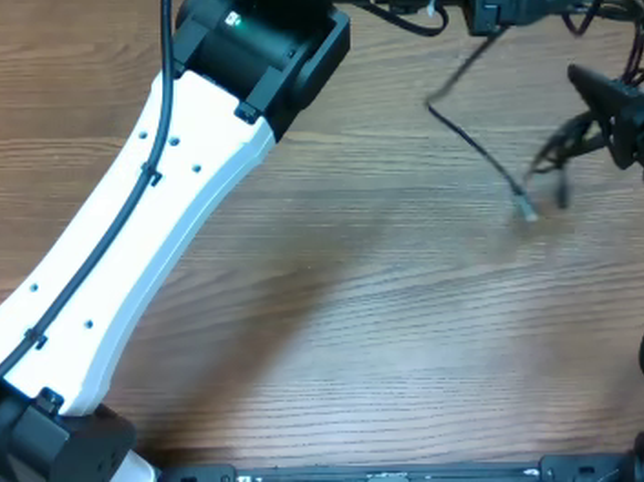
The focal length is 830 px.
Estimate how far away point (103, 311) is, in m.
0.409
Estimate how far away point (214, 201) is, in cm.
45.8
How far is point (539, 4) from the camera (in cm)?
47.5
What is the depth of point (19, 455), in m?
0.390
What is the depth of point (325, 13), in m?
0.457
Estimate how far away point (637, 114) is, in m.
0.528
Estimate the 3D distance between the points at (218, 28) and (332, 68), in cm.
7.1
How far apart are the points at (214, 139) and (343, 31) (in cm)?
9.3
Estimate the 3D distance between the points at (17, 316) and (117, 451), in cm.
11.7
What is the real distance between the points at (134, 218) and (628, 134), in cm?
31.1
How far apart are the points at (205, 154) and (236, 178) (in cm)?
3.9
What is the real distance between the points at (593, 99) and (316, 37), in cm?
24.4
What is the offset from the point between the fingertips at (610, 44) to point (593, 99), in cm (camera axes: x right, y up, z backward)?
-1.6, -4.0, 1.2
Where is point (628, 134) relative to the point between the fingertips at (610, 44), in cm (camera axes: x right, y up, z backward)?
-1.2, -6.6, 7.3
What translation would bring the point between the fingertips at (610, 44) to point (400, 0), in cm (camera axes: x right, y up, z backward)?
-16.0, 1.0, 12.0
